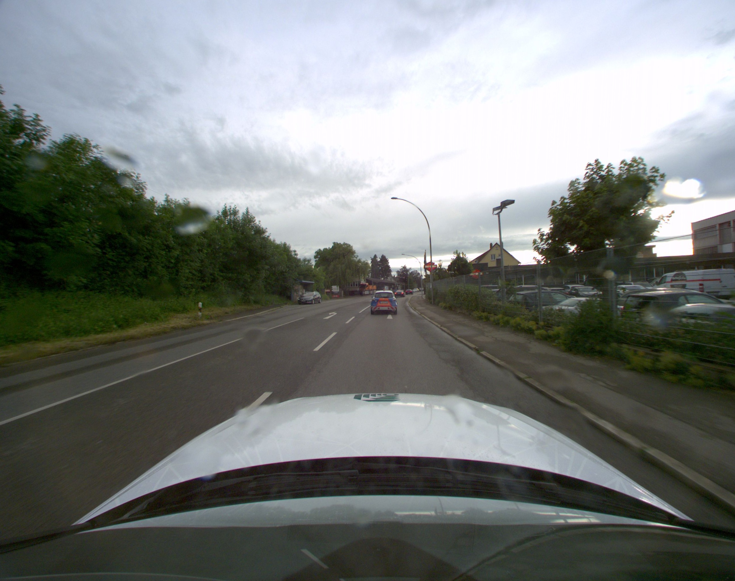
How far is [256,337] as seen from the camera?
920cm

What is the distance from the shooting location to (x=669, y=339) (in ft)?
15.1

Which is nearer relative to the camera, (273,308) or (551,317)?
(551,317)

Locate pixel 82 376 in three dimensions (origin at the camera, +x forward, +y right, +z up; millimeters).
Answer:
(5233, -5515, -1639)

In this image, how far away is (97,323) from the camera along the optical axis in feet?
32.6

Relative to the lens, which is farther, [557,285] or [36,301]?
[36,301]

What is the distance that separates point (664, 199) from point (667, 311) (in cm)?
589

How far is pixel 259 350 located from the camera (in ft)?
23.4

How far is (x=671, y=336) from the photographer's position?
4.47 meters

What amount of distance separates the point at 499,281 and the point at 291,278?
96.0ft

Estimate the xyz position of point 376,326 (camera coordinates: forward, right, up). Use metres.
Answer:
(11.37, 0.16, -1.55)

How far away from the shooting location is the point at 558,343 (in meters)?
6.46

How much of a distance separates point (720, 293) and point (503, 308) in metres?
6.70

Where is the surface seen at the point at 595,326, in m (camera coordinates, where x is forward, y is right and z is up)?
(5.60, 4.54, -0.75)

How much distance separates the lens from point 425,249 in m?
48.1

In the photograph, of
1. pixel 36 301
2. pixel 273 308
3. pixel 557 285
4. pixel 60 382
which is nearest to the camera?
pixel 60 382

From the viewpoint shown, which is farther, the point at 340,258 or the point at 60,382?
the point at 340,258

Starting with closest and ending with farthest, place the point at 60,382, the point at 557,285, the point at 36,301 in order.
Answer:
1. the point at 60,382
2. the point at 557,285
3. the point at 36,301

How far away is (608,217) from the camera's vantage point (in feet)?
26.1

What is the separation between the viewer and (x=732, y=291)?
3.65 meters

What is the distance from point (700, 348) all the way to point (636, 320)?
1.61 meters

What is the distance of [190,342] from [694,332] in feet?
38.4

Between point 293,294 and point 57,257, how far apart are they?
1036 inches
